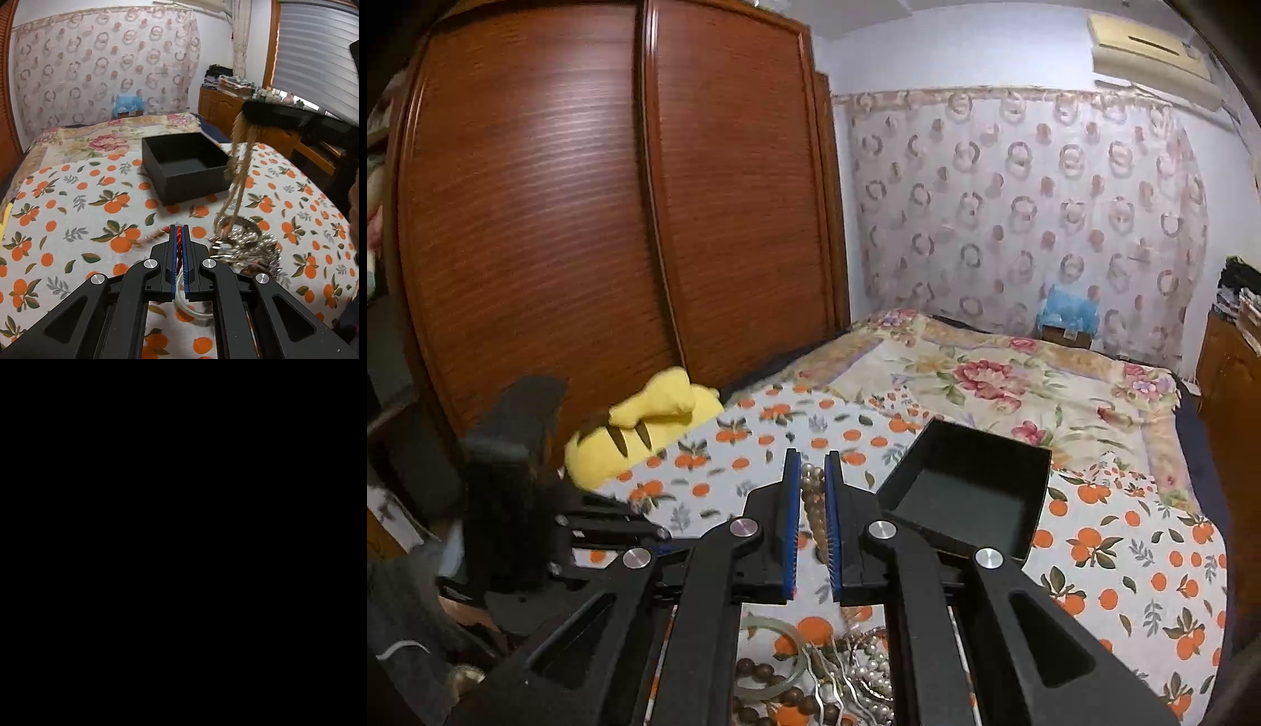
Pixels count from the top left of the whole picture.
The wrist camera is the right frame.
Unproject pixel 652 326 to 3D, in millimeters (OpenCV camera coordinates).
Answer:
(-448, -144, 893)

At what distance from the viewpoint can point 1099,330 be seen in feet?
4.804

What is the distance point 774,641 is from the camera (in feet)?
0.652

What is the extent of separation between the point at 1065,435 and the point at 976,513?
67.3 centimetres

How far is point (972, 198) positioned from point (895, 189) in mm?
503

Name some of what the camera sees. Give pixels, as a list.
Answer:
- pearl-and-bead necklace (813, 503)

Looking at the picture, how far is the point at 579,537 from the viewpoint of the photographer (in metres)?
0.152

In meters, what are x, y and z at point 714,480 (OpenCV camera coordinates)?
(-0.111, 0.117, 0.365)

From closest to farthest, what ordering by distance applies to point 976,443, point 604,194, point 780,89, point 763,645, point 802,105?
point 763,645 < point 976,443 < point 604,194 < point 780,89 < point 802,105

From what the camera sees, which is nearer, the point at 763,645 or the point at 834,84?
the point at 763,645

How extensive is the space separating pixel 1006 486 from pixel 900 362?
928 millimetres

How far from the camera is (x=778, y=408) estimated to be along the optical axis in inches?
19.10

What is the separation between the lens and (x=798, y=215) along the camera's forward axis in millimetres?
1183

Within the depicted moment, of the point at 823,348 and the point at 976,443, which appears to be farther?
the point at 823,348

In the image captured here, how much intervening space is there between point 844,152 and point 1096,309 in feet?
6.209

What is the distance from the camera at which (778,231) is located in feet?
3.708

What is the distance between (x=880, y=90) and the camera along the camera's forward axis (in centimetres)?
163.5

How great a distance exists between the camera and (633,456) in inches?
23.31
